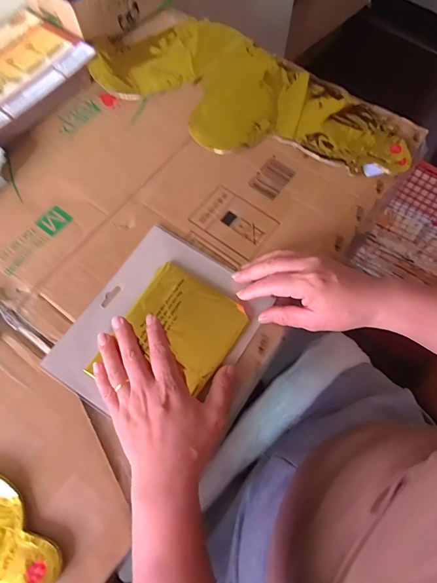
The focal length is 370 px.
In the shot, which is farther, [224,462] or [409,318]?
[224,462]

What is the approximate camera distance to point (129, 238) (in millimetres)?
437

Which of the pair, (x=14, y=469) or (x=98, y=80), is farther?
(x=98, y=80)

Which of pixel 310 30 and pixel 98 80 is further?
pixel 310 30

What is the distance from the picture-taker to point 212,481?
54.6cm

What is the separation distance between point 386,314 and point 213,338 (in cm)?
16.9

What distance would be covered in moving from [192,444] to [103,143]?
1.295 feet

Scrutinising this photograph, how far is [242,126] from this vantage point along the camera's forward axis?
50.3cm

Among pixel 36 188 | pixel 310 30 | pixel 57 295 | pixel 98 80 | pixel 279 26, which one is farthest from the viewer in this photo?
pixel 310 30

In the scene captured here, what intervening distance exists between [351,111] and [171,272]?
344 mm

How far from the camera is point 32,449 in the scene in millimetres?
352

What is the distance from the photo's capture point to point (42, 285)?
41.2cm

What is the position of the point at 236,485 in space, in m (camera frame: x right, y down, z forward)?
(0.028, 0.296, 0.572)

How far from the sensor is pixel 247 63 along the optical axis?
544 millimetres

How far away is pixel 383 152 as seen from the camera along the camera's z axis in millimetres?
487

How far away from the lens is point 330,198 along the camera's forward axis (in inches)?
18.40

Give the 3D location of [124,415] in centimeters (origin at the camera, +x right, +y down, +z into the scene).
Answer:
(-8.5, 11.2, 33.9)

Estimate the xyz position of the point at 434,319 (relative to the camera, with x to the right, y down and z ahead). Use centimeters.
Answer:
(20.3, 2.7, 35.2)

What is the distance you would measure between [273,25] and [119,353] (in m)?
1.344

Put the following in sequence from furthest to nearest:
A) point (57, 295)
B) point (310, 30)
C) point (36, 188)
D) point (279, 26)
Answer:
point (310, 30) → point (279, 26) → point (36, 188) → point (57, 295)

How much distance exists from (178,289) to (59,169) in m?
0.237

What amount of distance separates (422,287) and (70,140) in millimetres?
463

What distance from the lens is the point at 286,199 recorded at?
46.9 centimetres
